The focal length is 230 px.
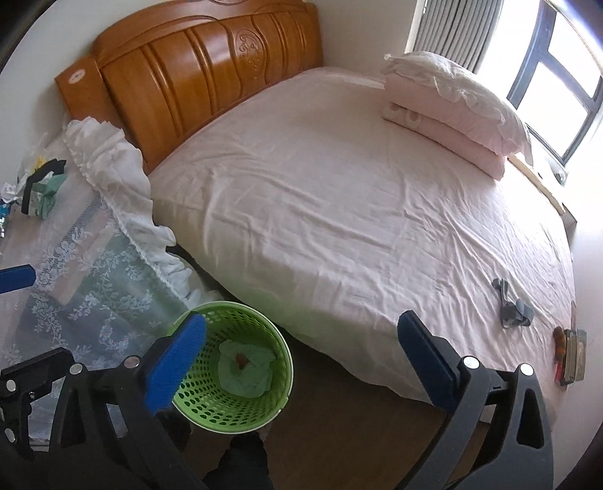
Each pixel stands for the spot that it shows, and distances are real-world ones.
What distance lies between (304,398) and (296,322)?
19.11 inches

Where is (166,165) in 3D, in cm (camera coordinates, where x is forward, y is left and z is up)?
(66.9, 46.2, 28.5)

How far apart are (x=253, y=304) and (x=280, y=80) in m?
1.146

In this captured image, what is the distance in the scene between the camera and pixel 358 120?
33.15 inches

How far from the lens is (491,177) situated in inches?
30.42

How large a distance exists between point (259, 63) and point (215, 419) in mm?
1293

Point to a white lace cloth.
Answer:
[94, 264]

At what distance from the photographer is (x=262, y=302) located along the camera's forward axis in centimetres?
51.8

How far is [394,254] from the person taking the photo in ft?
1.784

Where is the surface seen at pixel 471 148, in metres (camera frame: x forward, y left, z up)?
(0.733, -0.733, 0.430)

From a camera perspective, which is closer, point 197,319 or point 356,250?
point 197,319

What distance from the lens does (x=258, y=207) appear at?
588mm

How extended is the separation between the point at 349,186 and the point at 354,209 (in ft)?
0.284

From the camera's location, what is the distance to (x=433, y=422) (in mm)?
671

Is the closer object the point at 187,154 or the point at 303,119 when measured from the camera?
the point at 187,154

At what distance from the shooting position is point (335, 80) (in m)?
1.055

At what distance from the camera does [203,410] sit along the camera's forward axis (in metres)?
0.369

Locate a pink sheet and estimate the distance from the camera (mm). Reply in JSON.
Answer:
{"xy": [358, 189], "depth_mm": 644}

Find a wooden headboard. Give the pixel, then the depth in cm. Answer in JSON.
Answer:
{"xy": [196, 68], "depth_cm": 58.9}

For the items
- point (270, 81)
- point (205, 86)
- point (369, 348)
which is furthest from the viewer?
point (270, 81)
